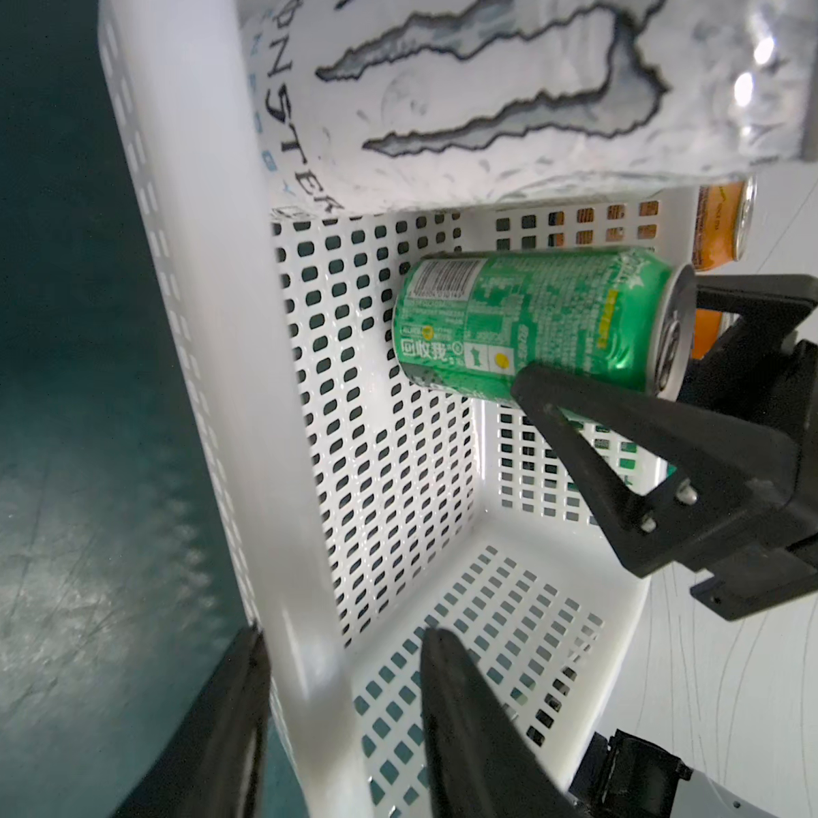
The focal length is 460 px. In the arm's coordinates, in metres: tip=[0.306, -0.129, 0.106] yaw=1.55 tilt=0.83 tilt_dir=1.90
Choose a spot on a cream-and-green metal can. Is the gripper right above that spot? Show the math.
Cream-and-green metal can: at (594, 313)
Spot straight below the gripper: (155, 508)
Offset right in the picture: about 0.107 m
Offset up in the picture: about 0.062 m
Picture right, in the arm's axes = (cos(yaw), sin(yaw)) = (cos(1.55), sin(1.55)) = (0.021, 1.000)
Picture up, in the arm's axes = (-sin(yaw), cos(yaw)) = (-1.000, 0.021)
Move = offset right * picture right + offset up * picture up = 0.107 * (0.021, 1.000) + 0.062 * (-1.000, 0.021) = (-0.060, 0.108) m
Target = tip + move = (0.306, -0.129) + (-0.060, 0.108) = (0.246, -0.021) m
Length of the move = sqrt((-0.060)^2 + 0.108^2) = 0.124 m
Lined up (within 0.02 m)? 0.124 >= 0.02, so no
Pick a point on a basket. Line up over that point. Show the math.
Basket: at (403, 509)
Spot straight below the gripper: (155, 508)
Offset right in the picture: about 0.133 m
Offset up in the picture: about -0.043 m
Picture right, in the arm's axes = (cos(yaw), sin(yaw)) = (cos(1.55), sin(1.55)) = (0.021, 1.000)
Picture up, in the arm's axes = (-sin(yaw), cos(yaw)) = (-1.000, 0.021)
Move = offset right * picture right + offset up * picture up = 0.133 * (0.021, 1.000) + (-0.043) * (-1.000, 0.021) = (0.046, 0.132) m
Target = tip + move = (0.306, -0.129) + (0.046, 0.132) = (0.352, 0.003) m
Length of the move = sqrt(0.046^2 + 0.132^2) = 0.140 m
Lined up before the move (within 0.02 m)? 0.140 >= 0.02, so no
